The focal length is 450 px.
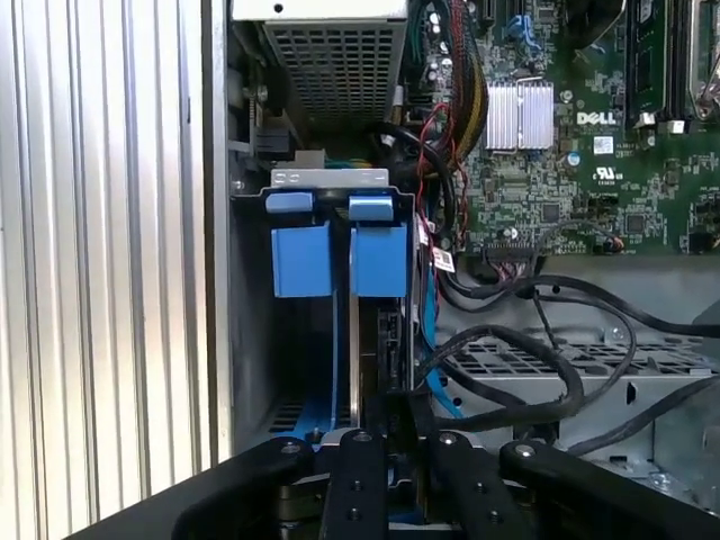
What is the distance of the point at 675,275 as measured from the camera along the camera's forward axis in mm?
315

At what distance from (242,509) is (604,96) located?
32.8cm

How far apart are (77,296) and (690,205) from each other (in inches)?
17.12

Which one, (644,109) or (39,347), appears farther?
(39,347)

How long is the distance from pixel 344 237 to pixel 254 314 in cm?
5.6

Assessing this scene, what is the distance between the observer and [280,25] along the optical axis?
0.516ft

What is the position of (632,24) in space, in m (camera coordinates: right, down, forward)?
(0.179, -0.165, 0.289)

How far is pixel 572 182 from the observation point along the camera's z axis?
0.987 ft

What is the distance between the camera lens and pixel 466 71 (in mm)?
230

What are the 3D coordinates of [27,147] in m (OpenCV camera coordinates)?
(-0.236, -0.091, 0.313)

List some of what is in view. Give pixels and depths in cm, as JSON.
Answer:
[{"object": "disk", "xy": [380, 261], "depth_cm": 16.4}]

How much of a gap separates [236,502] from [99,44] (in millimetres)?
348

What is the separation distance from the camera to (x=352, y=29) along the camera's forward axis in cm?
16.0

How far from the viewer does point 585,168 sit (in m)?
0.300

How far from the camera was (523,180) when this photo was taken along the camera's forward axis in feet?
0.986

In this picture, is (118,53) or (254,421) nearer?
(254,421)

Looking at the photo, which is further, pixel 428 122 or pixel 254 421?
pixel 428 122

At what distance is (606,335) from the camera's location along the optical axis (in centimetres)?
31.4
